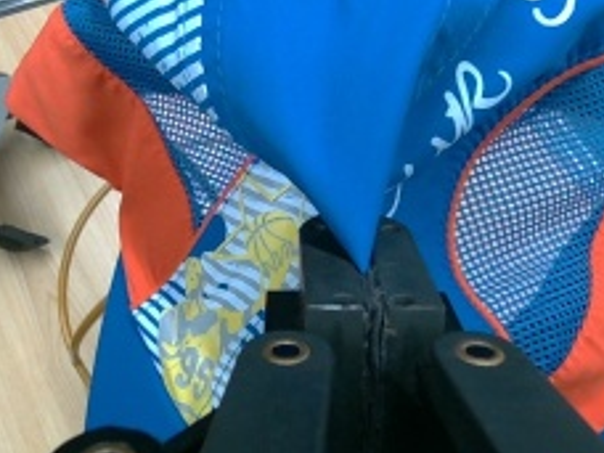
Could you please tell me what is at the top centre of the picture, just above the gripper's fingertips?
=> It is a piece of blue fabric, part of what looks like a colourful garment.
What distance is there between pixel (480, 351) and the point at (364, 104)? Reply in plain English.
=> The actual distance between pixel (480, 351) and the point at (364, 104) is close to 41mm.
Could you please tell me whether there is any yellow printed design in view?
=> Yes, there is a yellow printed design with a basketball on it.
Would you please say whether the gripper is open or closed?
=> Closed, with its fingers together.
